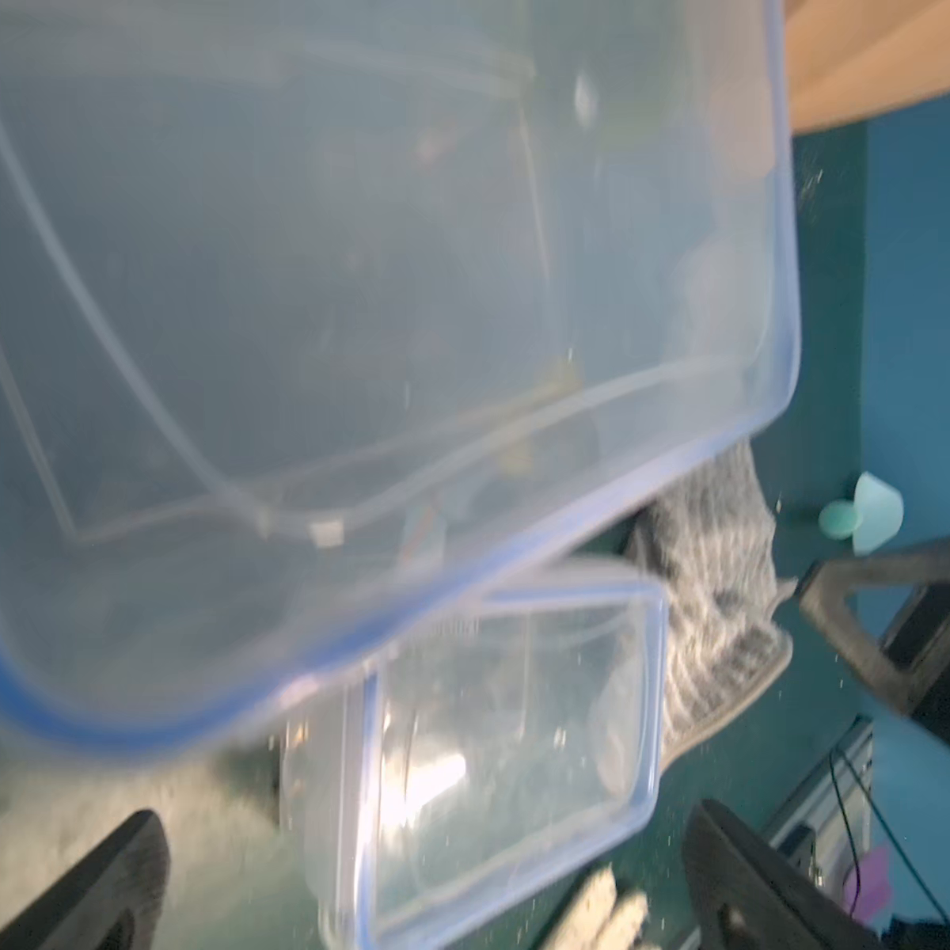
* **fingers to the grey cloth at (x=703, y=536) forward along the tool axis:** 19.5 cm.
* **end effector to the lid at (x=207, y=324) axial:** 8.7 cm.
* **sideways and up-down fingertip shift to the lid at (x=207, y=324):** Left: 5.9 cm, up: 6.4 cm.
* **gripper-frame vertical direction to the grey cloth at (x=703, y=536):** Down.
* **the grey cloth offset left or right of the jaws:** Right: 15.6 cm.
